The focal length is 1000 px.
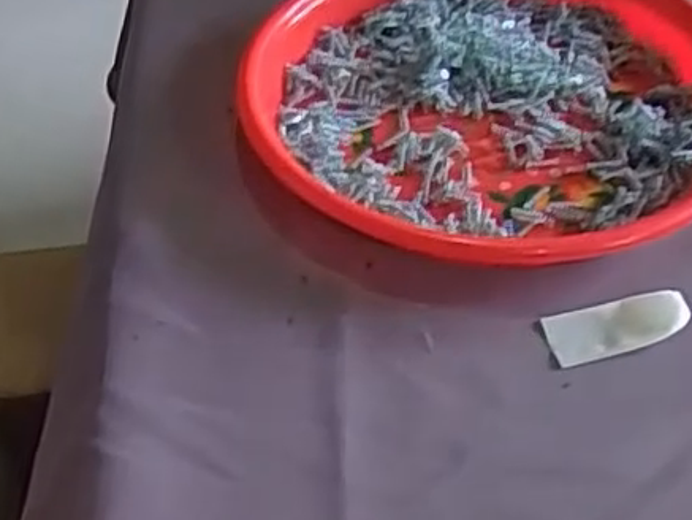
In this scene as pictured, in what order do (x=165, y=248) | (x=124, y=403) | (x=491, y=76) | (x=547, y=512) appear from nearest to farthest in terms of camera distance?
(x=547, y=512) < (x=124, y=403) < (x=165, y=248) < (x=491, y=76)

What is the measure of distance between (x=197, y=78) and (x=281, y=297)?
17.0 cm

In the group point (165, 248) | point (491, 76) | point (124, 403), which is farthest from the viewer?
point (491, 76)

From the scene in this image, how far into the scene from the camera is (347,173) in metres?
0.459

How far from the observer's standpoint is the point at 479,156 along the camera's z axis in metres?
0.472

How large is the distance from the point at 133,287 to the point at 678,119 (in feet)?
0.853

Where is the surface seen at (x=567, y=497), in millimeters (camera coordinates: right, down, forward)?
(78, 84, 349)

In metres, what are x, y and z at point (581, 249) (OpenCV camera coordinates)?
(0.095, -0.004, 0.406)

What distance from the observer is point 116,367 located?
395 mm

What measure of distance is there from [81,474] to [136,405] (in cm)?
3.3

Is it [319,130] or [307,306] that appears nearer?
[307,306]

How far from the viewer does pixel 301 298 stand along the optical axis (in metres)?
0.417

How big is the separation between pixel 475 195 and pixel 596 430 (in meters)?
0.130

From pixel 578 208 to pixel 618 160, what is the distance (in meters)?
0.035

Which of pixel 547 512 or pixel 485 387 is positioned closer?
pixel 547 512

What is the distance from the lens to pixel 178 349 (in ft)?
1.318

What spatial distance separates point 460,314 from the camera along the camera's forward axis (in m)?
0.409

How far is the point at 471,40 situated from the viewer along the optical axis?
517mm

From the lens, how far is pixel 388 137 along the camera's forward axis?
48.2 centimetres

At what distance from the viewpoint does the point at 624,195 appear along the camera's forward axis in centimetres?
44.2

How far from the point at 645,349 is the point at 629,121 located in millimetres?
131

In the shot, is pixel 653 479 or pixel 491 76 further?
pixel 491 76

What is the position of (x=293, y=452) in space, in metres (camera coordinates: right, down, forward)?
(-0.019, 0.071, 0.364)
